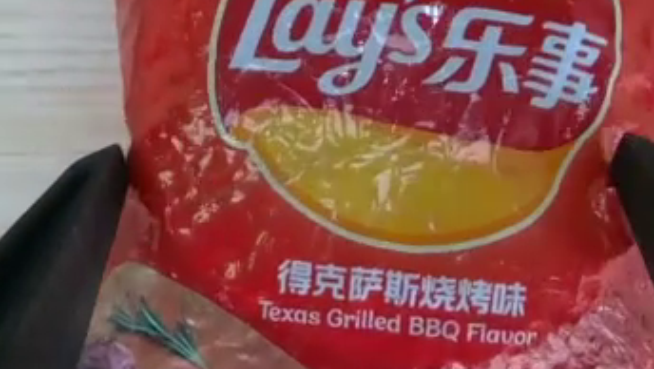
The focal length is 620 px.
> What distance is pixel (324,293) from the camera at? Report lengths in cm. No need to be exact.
About 12 cm
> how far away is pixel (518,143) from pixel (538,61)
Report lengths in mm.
About 17 mm
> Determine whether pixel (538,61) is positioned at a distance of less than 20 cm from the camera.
Yes
